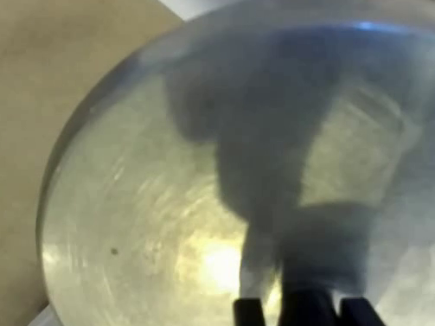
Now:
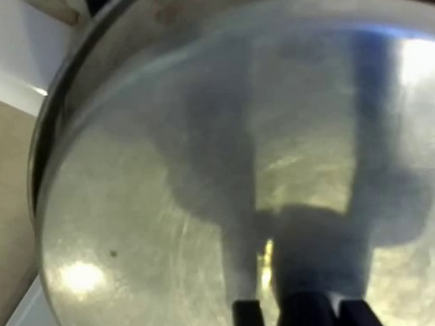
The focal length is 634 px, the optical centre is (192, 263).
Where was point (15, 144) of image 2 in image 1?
hidden
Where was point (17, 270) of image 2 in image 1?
hidden
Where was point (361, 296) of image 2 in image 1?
moved
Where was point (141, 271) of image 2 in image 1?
moved
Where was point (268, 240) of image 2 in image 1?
moved
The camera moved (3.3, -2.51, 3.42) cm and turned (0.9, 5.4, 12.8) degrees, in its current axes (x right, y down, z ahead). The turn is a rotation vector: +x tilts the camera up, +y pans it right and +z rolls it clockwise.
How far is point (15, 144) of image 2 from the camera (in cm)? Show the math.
Match in image 1: hidden, so can't triangulate
Estimated depth ≈ 121.3 cm
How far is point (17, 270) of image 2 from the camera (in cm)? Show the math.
Match in image 1: hidden, so can't triangulate
Estimated depth ≈ 142.0 cm
